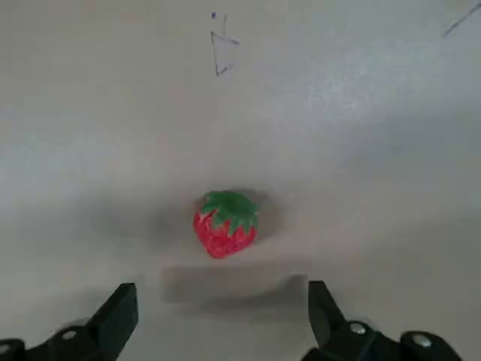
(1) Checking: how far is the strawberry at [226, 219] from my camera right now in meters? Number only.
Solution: 0.134
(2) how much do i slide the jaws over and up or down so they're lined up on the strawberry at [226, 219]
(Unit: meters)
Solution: right by 0.002 and up by 0.039
